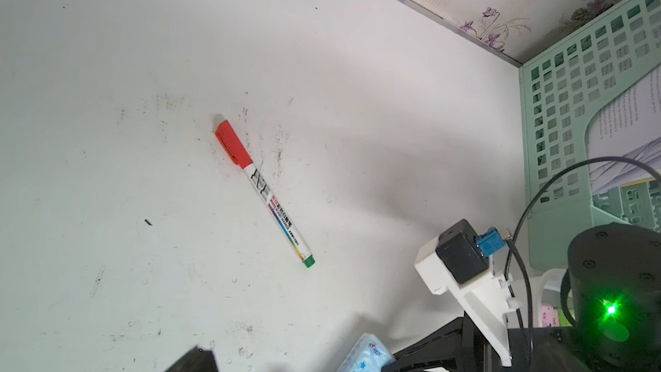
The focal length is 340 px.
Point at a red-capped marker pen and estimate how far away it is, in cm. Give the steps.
Location: (228, 139)
Endpoints: (219, 125), (310, 266)
Size in pixels = sqrt((310 - 219)^2 + (266 - 125)^2) = 168 px
Real size ≈ 14.1 cm
Depth = focal length * real size / size in pixels = 340 * 14.1 / 168 = 28.5 cm
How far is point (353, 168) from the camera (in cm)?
36.1
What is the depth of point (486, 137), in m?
0.491
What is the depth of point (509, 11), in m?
0.539
